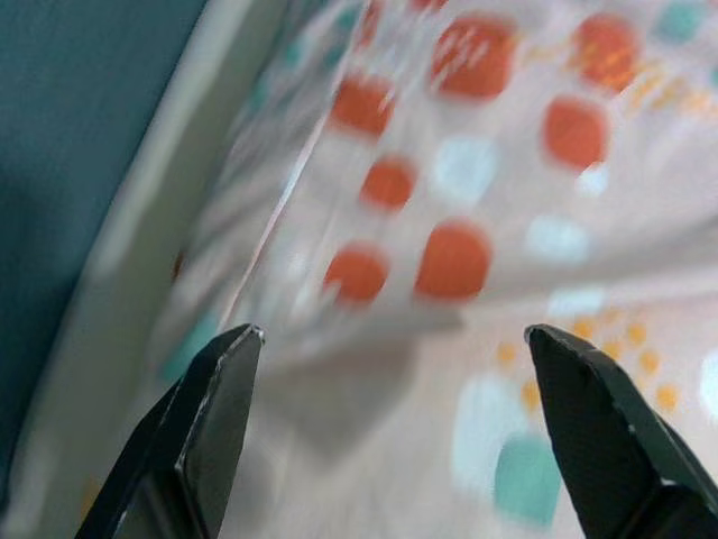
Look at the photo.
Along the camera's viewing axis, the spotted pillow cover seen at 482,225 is 17.7 cm out.
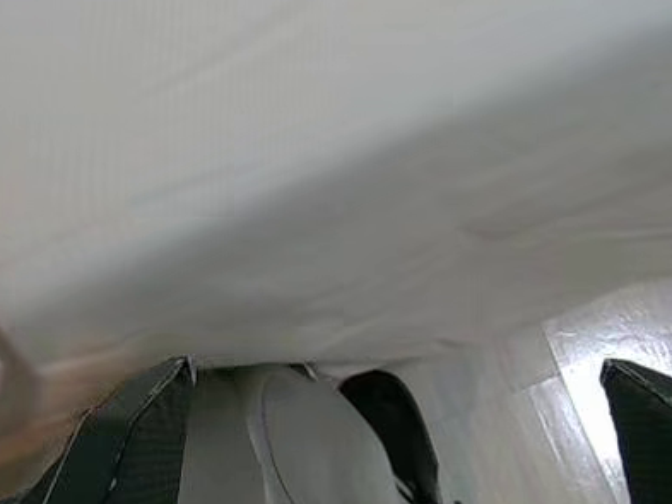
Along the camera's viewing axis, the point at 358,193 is 17.6 cm out.
